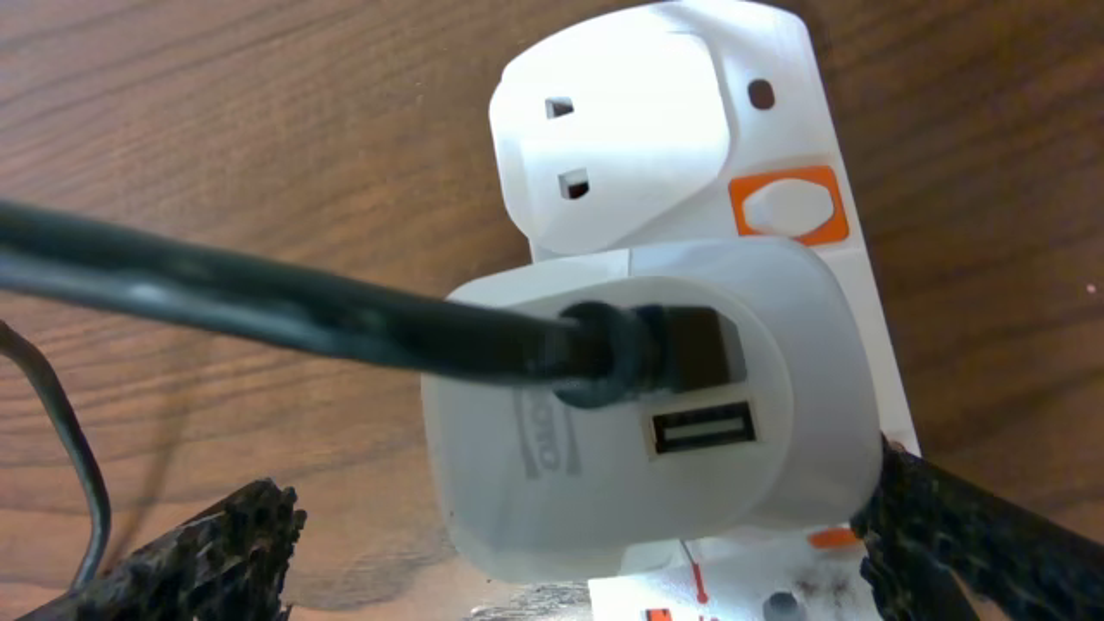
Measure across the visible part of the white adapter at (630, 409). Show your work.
Actual size ≈ 6.5 cm
Endpoints: (430, 446), (867, 367)
Apparent size = √((867 - 430)² + (446 - 367)²) = 444 px
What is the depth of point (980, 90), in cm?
12.4
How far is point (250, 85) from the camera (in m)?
0.188
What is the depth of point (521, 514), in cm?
8.2
